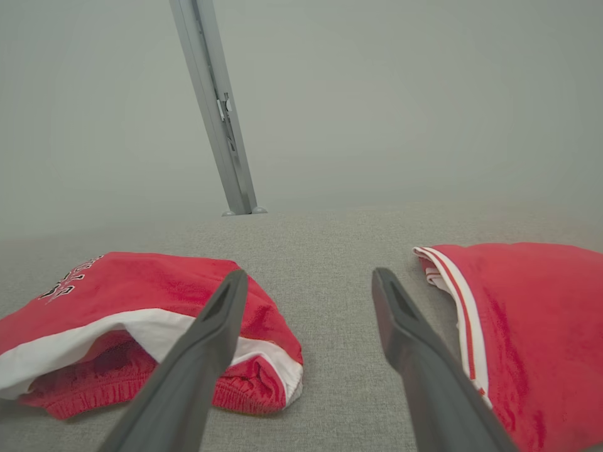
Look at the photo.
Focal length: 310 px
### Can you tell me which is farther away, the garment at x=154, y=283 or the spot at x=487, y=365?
The garment at x=154, y=283 is the more distant one.

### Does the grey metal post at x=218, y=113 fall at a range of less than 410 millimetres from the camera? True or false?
False

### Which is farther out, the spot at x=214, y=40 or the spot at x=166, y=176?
The spot at x=166, y=176 is further.

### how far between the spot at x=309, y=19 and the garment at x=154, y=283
About 565 millimetres apart.

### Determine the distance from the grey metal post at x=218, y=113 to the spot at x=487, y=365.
The distance is about 668 millimetres.

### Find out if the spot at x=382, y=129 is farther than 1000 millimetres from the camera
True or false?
False

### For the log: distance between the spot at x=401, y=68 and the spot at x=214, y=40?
Looks like 365 millimetres.

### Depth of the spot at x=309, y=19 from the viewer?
Maybe 588 millimetres.

